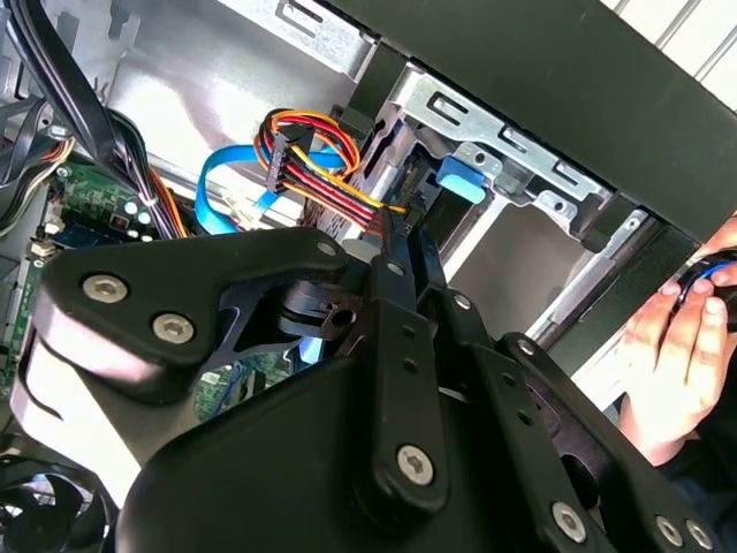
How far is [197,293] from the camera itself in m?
0.08

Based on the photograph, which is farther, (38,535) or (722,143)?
(38,535)

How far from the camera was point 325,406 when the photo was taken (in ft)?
0.26

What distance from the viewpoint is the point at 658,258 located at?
0.16 m

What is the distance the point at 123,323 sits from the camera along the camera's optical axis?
68 mm

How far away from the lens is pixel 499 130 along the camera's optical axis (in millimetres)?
135

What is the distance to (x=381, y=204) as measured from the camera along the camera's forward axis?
0.530ft

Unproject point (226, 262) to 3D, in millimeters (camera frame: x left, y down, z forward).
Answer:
(28, -2, 91)

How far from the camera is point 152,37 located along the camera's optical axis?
0.860ft

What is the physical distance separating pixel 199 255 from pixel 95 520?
34.3cm

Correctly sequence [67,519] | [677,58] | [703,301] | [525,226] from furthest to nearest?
[703,301] → [67,519] → [677,58] → [525,226]

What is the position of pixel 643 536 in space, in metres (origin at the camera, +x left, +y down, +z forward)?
(-0.048, 0.046, 0.078)

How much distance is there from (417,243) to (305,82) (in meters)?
0.18

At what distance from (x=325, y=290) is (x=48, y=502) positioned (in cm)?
33.8

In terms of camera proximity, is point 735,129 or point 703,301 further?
point 703,301

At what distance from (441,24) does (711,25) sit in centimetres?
27.6

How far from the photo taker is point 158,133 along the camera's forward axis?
0.29m

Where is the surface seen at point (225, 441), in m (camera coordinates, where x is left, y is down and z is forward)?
(0.020, 0.024, 0.064)

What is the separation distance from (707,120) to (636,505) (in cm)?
11.4

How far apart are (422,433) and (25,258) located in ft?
1.15

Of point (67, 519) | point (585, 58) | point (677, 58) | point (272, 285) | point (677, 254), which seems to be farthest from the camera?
point (67, 519)

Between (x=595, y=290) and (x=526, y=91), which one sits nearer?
(x=526, y=91)

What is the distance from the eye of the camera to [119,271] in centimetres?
7.6
